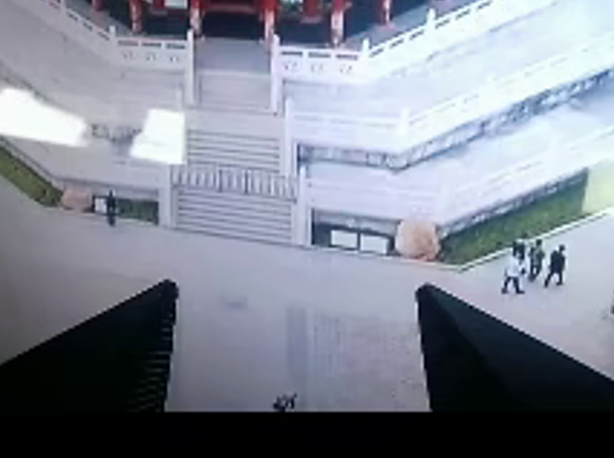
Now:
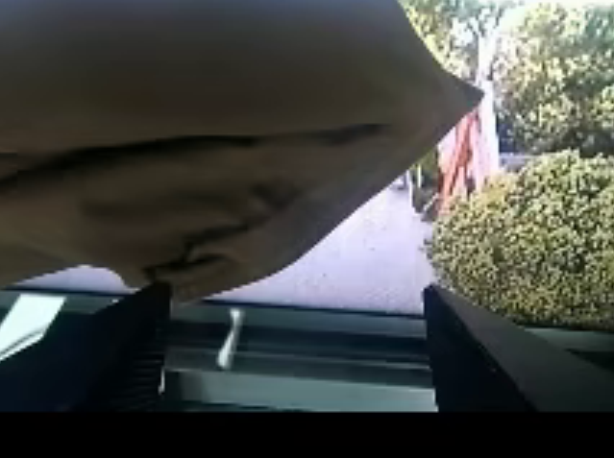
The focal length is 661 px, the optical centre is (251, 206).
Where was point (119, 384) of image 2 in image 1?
on the gripper
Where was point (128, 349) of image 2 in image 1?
on the gripper
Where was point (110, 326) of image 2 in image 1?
on the gripper
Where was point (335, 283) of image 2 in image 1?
out of view
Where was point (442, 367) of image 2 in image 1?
on the gripper
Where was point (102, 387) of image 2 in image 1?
on the gripper
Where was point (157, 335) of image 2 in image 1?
on the gripper
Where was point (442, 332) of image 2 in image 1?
on the gripper
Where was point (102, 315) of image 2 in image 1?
on the gripper
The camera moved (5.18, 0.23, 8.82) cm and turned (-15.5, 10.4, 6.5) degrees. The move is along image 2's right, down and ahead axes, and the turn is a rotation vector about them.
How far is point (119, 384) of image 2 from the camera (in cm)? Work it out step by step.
In image 1: it moves with the camera, so can't triangulate
Depth ≈ 13.2 cm
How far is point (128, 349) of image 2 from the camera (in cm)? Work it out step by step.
In image 1: it moves with the camera, so can't triangulate
Depth ≈ 13.4 cm
